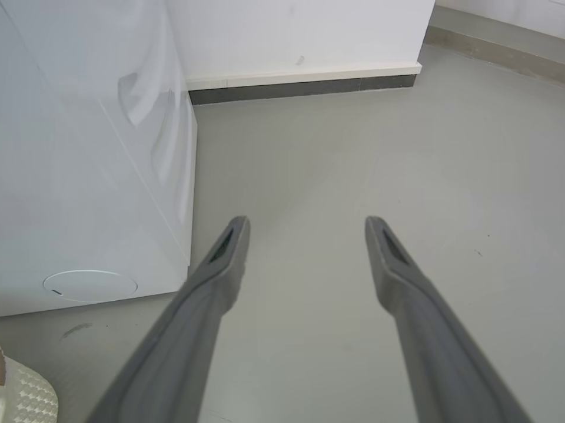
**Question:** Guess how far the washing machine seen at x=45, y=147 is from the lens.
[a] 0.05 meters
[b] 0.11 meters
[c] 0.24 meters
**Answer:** c

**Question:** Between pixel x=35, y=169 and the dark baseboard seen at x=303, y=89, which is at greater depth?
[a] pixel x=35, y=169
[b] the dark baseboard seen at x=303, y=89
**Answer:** b

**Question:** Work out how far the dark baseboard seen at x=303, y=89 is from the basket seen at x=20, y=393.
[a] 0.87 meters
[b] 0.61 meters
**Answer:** a

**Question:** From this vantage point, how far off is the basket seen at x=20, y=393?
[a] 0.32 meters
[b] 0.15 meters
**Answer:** a

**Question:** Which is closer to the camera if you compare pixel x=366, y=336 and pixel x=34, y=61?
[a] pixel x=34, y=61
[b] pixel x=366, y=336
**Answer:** a

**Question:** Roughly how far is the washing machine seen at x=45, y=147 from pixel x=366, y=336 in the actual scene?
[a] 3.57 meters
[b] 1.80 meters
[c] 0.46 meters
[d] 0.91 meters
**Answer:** c

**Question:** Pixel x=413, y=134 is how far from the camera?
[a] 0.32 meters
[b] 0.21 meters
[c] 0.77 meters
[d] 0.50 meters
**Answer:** c

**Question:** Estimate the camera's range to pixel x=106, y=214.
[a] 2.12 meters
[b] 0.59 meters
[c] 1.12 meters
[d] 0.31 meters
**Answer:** d

